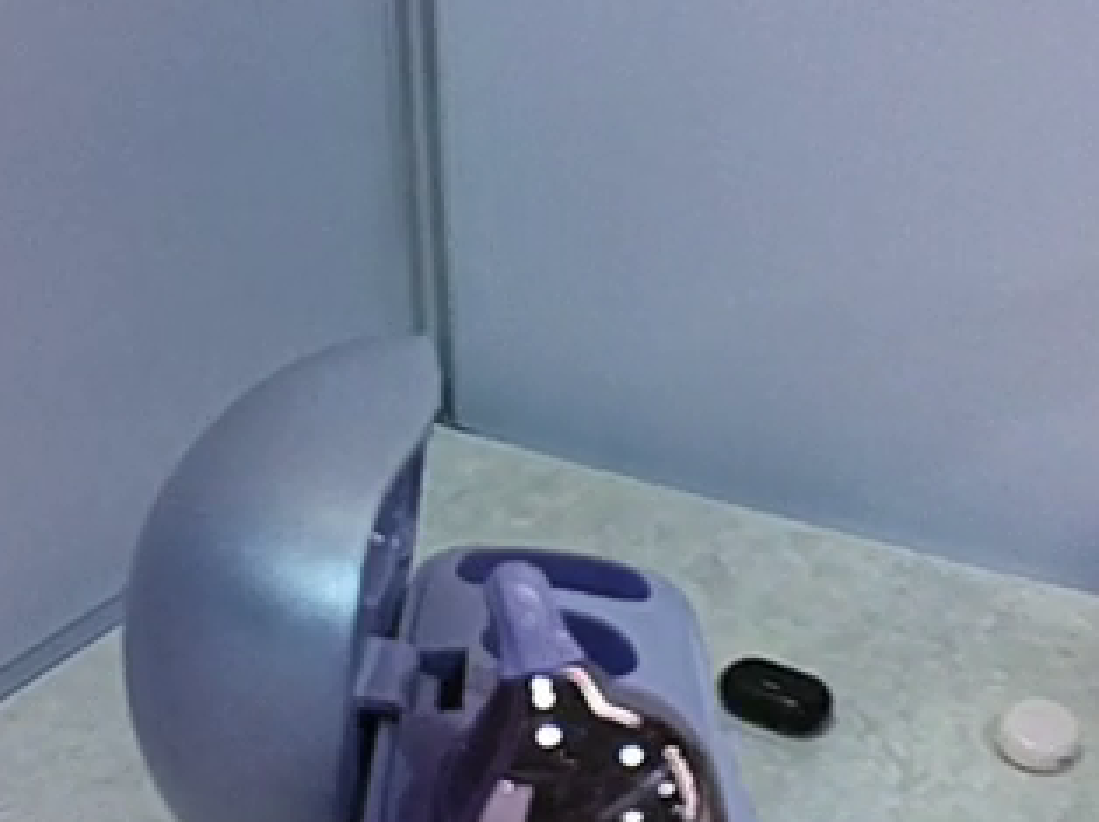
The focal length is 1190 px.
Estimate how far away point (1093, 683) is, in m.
0.652
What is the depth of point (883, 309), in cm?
82.8
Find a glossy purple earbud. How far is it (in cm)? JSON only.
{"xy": [582, 816], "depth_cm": 6.8}
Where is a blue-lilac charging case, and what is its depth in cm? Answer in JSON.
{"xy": [302, 659], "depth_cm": 7.7}
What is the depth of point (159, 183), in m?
0.756
